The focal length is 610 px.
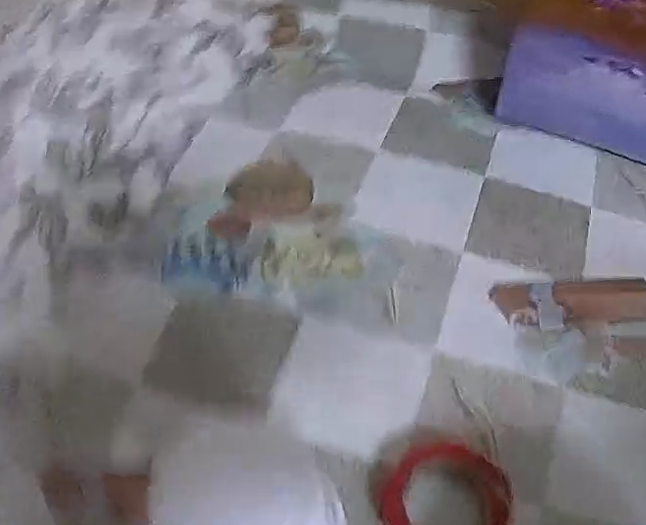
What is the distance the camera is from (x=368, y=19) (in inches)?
16.82

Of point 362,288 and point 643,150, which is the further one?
point 643,150

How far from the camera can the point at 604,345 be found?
0.285 m

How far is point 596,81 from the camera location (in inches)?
13.55

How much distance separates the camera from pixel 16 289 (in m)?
0.330

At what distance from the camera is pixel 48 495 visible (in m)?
0.256

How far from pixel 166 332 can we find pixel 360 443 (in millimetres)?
116

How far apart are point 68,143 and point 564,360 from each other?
0.354 m

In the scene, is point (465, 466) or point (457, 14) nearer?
point (465, 466)

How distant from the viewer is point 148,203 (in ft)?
1.178

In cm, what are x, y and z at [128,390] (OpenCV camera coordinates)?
(-9.8, 6.0, 28.7)

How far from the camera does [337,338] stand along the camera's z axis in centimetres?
29.7

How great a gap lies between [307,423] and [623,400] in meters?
0.156

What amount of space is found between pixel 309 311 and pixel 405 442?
84 millimetres

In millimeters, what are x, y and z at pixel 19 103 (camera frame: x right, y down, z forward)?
(-250, -137, 441)

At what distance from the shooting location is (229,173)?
1.206ft

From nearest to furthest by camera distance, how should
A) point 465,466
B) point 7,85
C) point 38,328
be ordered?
point 465,466
point 38,328
point 7,85
